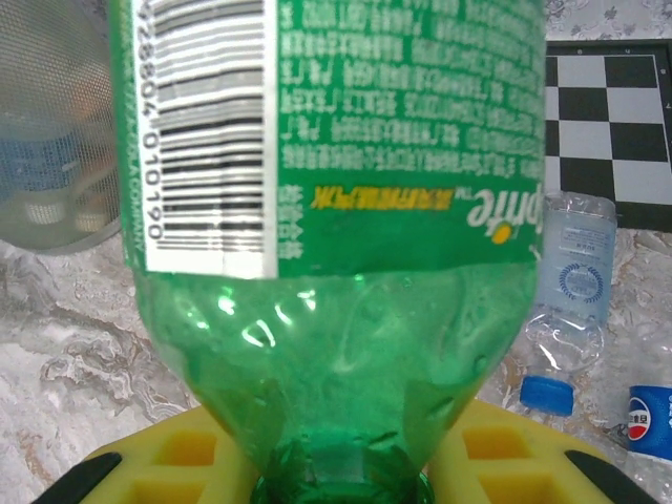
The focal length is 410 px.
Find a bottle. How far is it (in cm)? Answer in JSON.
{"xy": [561, 340], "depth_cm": 27.1}
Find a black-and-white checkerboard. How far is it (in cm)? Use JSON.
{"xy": [607, 91], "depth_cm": 36.1}
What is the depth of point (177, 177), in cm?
5.6
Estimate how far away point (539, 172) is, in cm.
6.8
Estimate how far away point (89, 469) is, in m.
0.059
